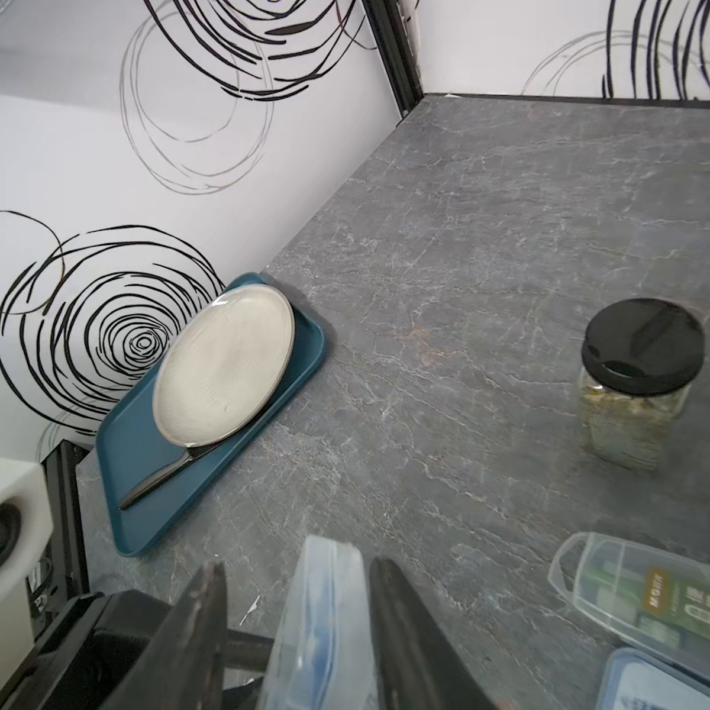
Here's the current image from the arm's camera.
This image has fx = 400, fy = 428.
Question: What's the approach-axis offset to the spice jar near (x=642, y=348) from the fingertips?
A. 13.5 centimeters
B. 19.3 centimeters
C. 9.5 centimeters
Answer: C

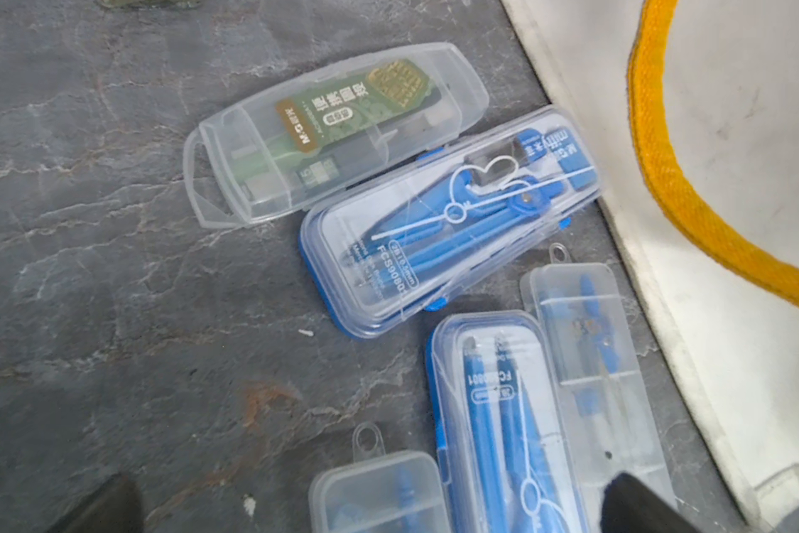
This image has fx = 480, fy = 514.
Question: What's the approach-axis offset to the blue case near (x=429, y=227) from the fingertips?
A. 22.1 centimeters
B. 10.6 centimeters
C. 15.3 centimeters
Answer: B

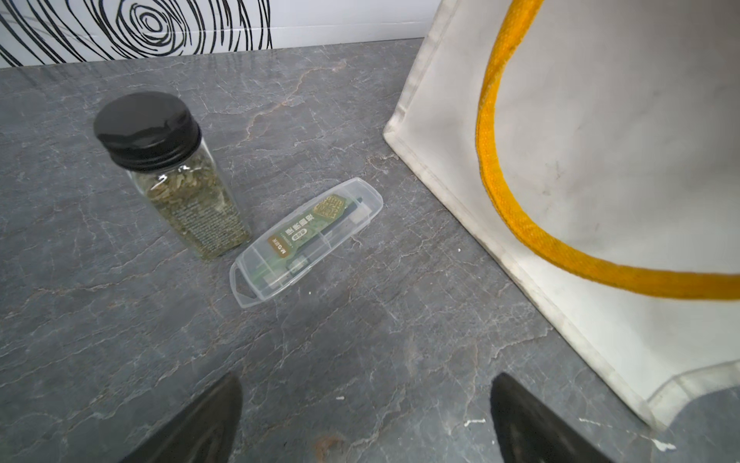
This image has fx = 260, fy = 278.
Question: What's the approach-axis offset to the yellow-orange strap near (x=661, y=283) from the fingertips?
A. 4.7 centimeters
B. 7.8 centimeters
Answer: A

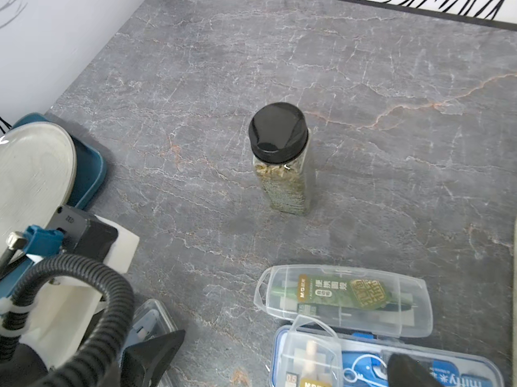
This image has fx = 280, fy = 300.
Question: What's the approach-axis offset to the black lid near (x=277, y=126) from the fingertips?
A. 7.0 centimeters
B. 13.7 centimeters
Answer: B

